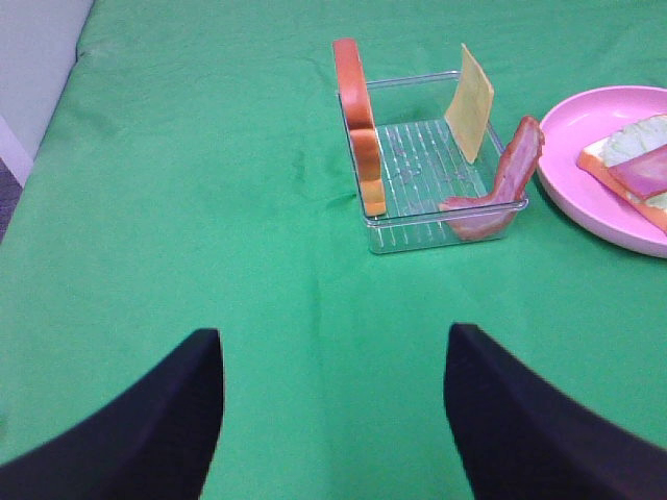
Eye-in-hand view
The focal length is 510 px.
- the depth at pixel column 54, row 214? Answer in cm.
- 50.0 centimeters.
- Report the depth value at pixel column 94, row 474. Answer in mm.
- 64 millimeters.
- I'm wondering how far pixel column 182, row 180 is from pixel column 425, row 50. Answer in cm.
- 34.7 centimeters.
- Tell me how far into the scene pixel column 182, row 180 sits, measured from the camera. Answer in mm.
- 522 millimeters.
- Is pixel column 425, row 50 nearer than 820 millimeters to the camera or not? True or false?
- True.
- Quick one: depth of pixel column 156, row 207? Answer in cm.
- 49.9 centimeters.
